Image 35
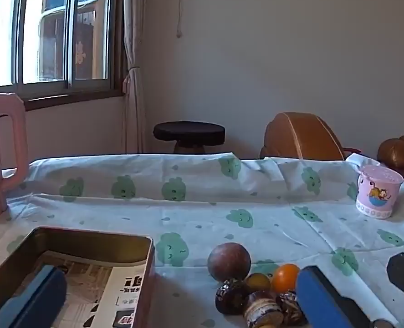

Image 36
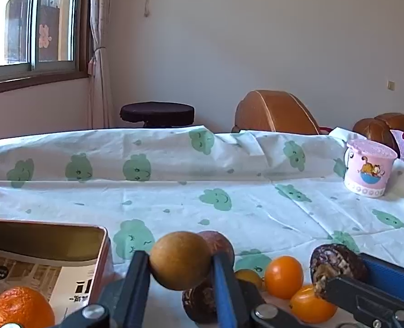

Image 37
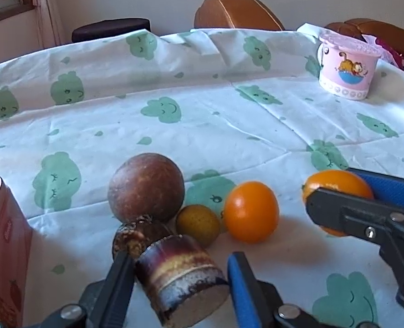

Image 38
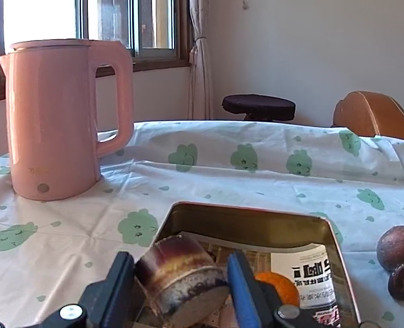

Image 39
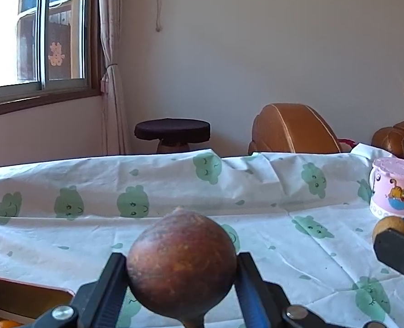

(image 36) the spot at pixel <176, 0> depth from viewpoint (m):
2.25
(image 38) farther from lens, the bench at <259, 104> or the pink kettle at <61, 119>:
bench
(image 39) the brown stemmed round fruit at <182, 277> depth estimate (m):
0.09
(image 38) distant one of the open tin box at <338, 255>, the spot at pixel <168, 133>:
spot at pixel <168, 133>
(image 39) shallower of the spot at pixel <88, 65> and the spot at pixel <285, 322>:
spot at pixel <285, 322>
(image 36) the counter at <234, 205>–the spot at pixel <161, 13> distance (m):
2.44
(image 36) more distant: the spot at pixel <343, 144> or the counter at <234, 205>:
spot at pixel <343, 144>
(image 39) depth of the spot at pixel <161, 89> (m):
2.48
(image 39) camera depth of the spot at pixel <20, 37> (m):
1.33
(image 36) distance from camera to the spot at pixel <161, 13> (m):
2.29
